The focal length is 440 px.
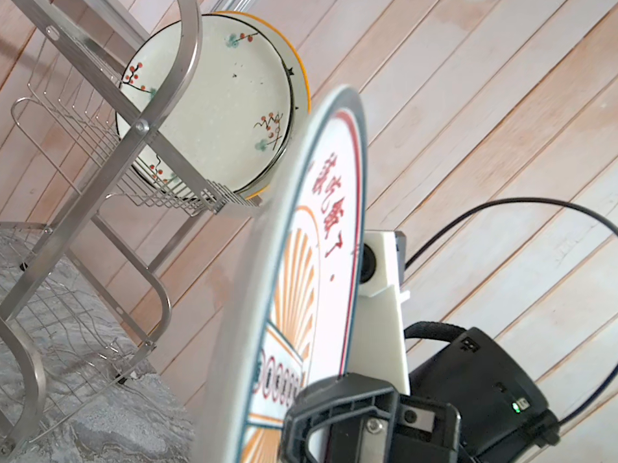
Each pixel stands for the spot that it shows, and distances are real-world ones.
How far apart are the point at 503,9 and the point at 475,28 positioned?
0.134 feet

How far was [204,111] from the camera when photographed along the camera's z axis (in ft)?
1.64

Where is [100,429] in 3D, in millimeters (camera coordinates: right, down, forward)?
(-261, 236, 493)

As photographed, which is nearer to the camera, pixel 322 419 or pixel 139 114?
pixel 322 419

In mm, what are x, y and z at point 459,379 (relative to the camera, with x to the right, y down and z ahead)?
(87, 86, 296)

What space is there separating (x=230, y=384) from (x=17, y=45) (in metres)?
0.61

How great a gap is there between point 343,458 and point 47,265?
0.758 ft

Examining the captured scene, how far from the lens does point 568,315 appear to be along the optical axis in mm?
744

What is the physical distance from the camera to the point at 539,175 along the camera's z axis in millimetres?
760

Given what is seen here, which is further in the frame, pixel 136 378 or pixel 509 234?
pixel 509 234

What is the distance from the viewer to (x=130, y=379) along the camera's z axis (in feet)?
2.05

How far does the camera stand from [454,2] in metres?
0.78

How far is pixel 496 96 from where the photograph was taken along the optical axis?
2.526 ft

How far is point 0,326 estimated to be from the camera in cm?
27.7

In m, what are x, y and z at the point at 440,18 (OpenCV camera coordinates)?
(0.187, -0.305, 0.780)

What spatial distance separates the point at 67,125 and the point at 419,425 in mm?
667

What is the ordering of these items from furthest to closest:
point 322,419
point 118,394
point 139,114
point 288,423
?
point 118,394, point 139,114, point 322,419, point 288,423

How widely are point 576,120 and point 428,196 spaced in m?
0.21

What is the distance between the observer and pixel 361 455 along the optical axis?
207 millimetres

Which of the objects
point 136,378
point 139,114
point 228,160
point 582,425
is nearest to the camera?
point 139,114

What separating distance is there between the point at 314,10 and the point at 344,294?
27.13 inches

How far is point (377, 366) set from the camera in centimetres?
24.5

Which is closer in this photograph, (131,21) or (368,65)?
(131,21)
